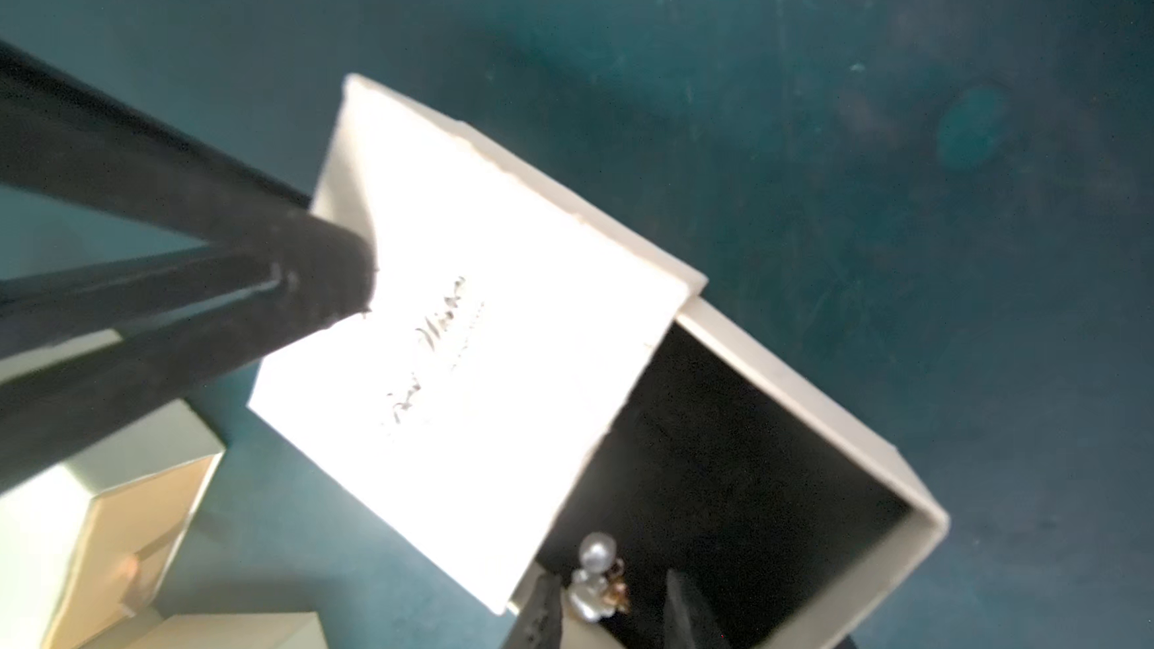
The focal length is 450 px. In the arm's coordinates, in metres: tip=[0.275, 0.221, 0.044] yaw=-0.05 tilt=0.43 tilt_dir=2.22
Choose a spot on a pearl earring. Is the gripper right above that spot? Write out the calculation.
Pearl earring: at (593, 575)
Spot straight below the gripper: (611, 569)
Offset right in the image ≈ -0.004 m
Offset up in the image ≈ -0.001 m
Image right, in the arm's axes = (cos(yaw), sin(yaw)) = (cos(-0.05), sin(-0.05)) = (0.999, -0.050)
Image up, in the arm's axes = (-sin(yaw), cos(yaw)) = (0.050, 0.999)
Move = offset right × image right + offset up × image up = -0.004 × (0.999, -0.050) + (-0.001) × (0.050, 0.999) = (-0.004, -0.001) m
Target = tip + move = (0.275, 0.221) + (-0.004, -0.001) = (0.271, 0.220) m
Distance to move = √((-0.004)² + (-0.001)²) = 0.004 m
Lined up (within 0.02 m)? 0.004 < 0.02, so yes
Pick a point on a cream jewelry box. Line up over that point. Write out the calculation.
Cream jewelry box: at (477, 345)
Spot straight below the gripper: (611, 569)
Offset right in the image ≈ -0.025 m
Offset up in the image ≈ 0.052 m
Image right, in the arm's axes = (cos(yaw), sin(yaw)) = (cos(-0.05), sin(-0.05)) = (0.999, -0.050)
Image up, in the arm's axes = (-sin(yaw), cos(yaw)) = (0.050, 0.999)
Move = offset right × image right + offset up × image up = -0.025 × (0.999, -0.050) + 0.052 × (0.050, 0.999) = (-0.022, 0.053) m
Target = tip + move = (0.275, 0.221) + (-0.022, 0.053) = (0.253, 0.274) m
Distance to move = √((-0.022)² + 0.053²) = 0.057 m
Lined up already (within 0.02 m)? 0.057 ≥ 0.02, so no
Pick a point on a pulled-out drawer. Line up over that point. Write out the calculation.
Pulled-out drawer: at (917, 510)
Spot straight below the gripper: (611, 569)
Offset right in the image ≈ 0.058 m
Offset up in the image ≈ 0.028 m
Image right, in the arm's axes = (cos(yaw), sin(yaw)) = (cos(-0.05), sin(-0.05)) = (0.999, -0.050)
Image up, in the arm's axes = (-sin(yaw), cos(yaw)) = (0.050, 0.999)
Move = offset right × image right + offset up × image up = 0.058 × (0.999, -0.050) + 0.028 × (0.050, 0.999) = (0.059, 0.025) m
Target = tip + move = (0.275, 0.221) + (0.059, 0.025) = (0.334, 0.246) m
Distance to move = √(0.059² + 0.025²) = 0.064 m
Lined up already (within 0.02 m)? 0.064 ≥ 0.02, so no
